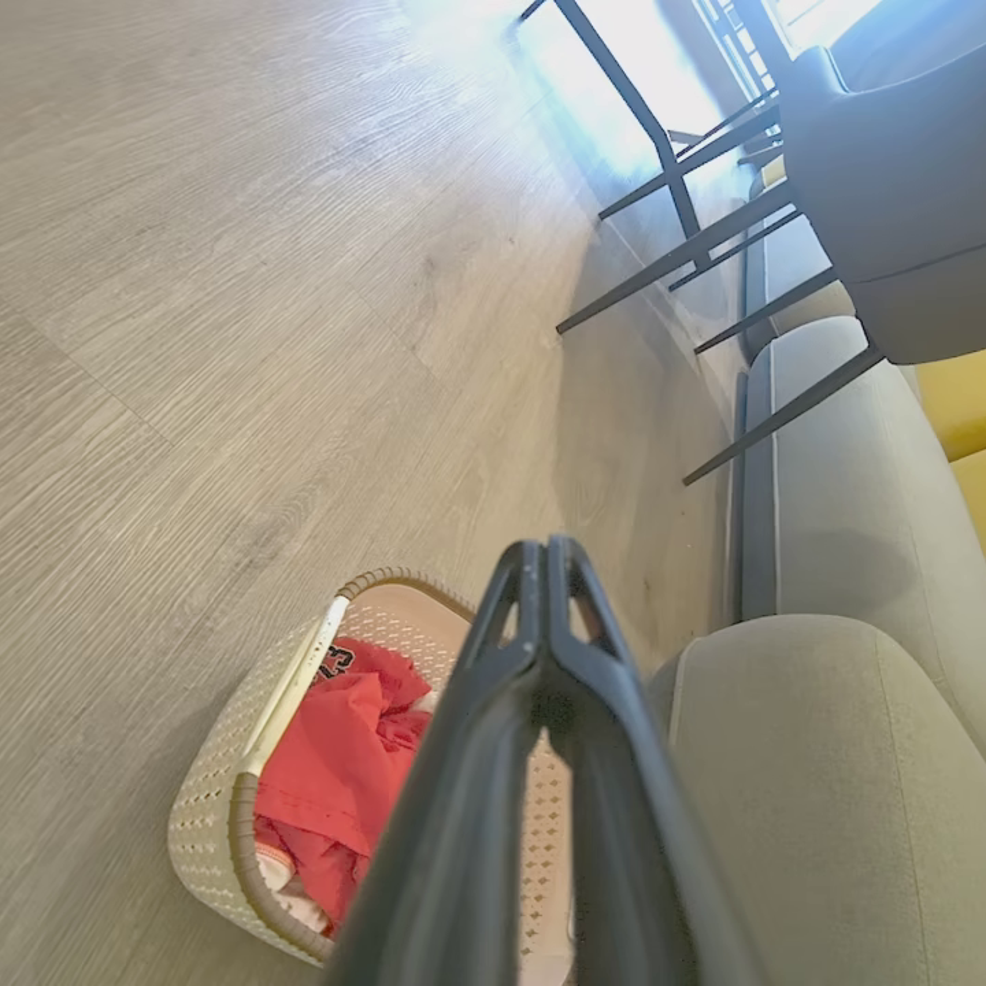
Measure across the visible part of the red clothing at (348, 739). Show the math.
True size ≈ 16.1 cm
Edges: (294, 867), (387, 649)
Size in pixels = √((387 − 294)² + (867 − 649)²) = 237 px
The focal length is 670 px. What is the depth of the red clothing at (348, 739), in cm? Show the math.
Distance = focal length × true size / size in pixels = 670 × 16.1 / 237 = 45.5 cm
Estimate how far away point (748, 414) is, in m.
1.66
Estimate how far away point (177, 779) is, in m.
0.45
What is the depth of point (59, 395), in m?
0.49
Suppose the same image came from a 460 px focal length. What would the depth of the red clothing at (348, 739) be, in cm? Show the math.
Distance = focal length × true size / size in pixels = 460 × 16.1 / 237 = 31.2 cm
